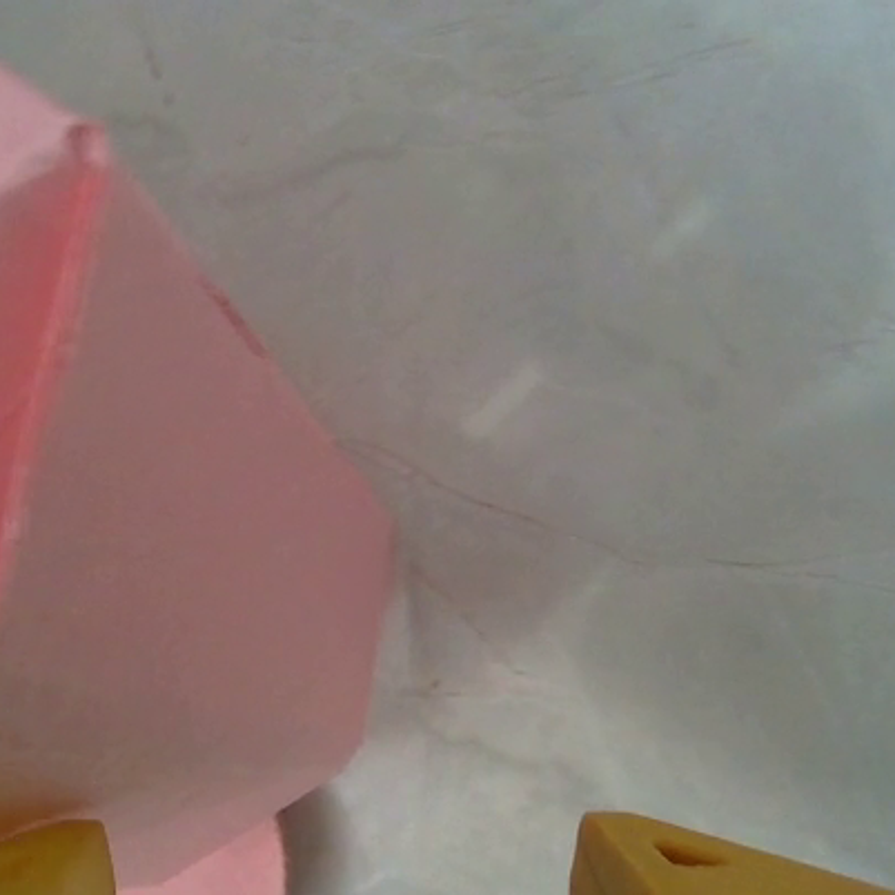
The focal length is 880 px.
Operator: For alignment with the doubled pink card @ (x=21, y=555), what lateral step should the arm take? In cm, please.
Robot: Lining my fingers up with the doubled pink card @ (x=21, y=555) takes a sideways move of 2.5 cm to the left.
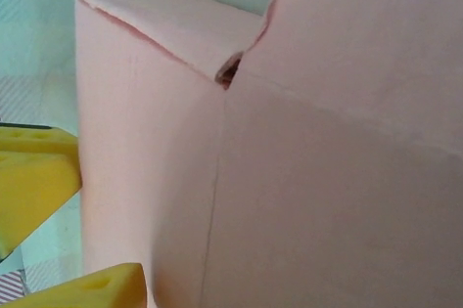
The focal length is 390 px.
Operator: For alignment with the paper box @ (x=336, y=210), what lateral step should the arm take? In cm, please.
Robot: Lining my fingers up with the paper box @ (x=336, y=210) takes a sideways move of 1.4 cm to the right.
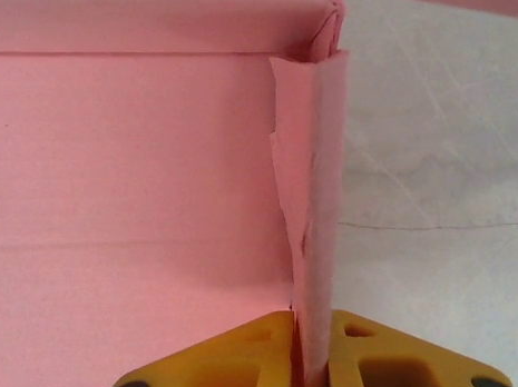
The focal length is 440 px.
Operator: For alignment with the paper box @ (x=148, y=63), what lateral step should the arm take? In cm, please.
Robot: Lining my fingers up with the paper box @ (x=148, y=63) takes a sideways move of 3.3 cm to the left.
